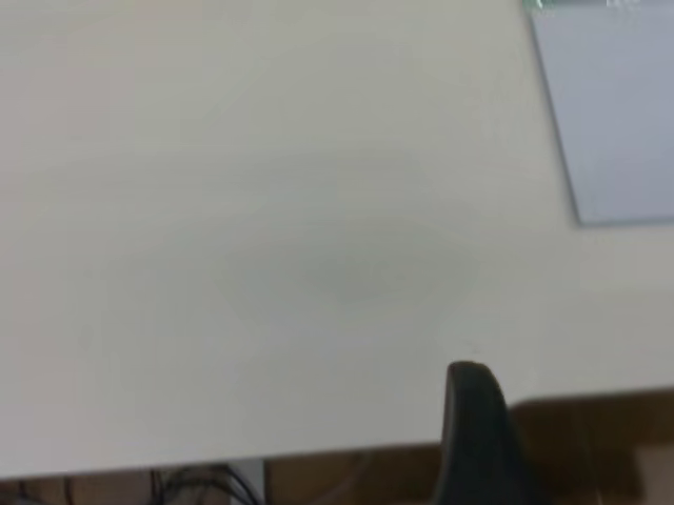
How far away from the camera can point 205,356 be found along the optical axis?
0.474 meters

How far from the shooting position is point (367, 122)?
1.805 feet

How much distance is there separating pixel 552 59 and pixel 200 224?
336mm

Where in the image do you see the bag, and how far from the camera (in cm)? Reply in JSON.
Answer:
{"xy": [620, 104], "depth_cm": 55.0}

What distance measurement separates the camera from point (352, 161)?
0.536 meters

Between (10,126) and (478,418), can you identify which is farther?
(10,126)

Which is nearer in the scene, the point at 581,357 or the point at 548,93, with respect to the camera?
the point at 581,357

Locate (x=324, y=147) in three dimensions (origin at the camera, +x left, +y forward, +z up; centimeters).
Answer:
(1.6, 54.1, 9.5)

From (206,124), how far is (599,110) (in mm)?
332

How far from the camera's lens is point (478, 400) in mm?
108

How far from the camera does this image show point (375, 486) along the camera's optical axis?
1.139 m

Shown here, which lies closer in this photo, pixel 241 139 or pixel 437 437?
pixel 437 437

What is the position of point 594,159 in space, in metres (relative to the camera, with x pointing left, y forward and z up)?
(-0.204, 0.530, 0.082)

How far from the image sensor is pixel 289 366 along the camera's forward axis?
18.48 inches

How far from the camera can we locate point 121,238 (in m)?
0.512

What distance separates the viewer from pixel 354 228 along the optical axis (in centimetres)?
51.2

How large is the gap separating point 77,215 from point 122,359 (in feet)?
0.424

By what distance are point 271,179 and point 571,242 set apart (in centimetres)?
24.4
